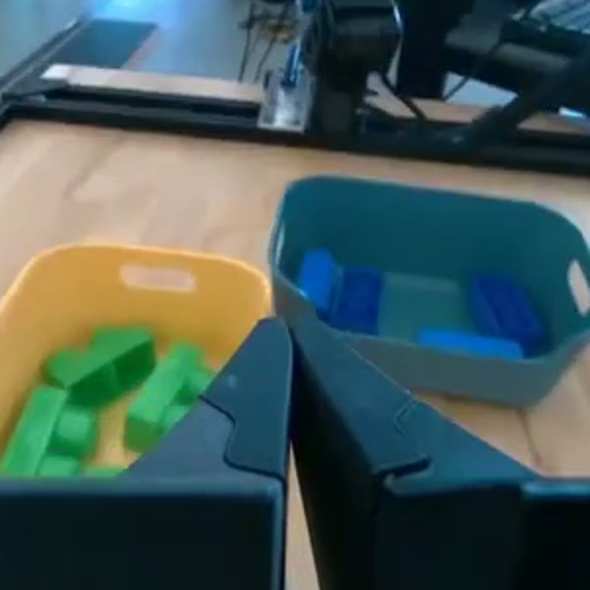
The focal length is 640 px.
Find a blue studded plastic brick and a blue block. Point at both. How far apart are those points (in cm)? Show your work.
Blue studded plastic brick: at (502, 310), depth ≈ 44.4 cm
Blue block: at (506, 349), depth ≈ 40.4 cm
Offset across the image ≈ 2.6 cm
Depth offset = 44.4 - 40.4 = 4.0 cm
Straight-line distance = sqrt(offset across the image^2 + depth offset^2) = sqrt(2.6^2 + 4.0^2) = 4.8 cm
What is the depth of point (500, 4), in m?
0.872
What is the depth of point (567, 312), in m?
0.419
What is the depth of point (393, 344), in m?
0.375
